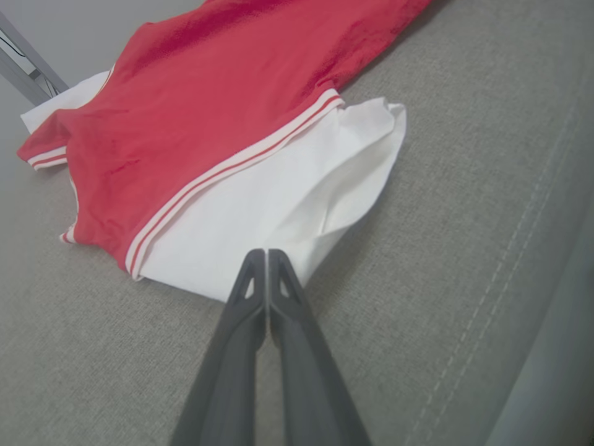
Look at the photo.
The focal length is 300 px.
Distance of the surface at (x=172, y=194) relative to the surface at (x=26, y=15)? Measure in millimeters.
Approximately 580 mm.

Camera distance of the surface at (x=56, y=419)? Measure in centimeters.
I'd estimate 12.1 cm.

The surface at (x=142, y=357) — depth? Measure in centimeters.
Estimated at 13.1 cm.

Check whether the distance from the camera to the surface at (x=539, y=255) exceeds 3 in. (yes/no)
Yes.

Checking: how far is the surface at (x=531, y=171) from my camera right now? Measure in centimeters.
Depth: 17.4 cm.

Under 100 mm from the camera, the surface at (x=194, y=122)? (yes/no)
No.

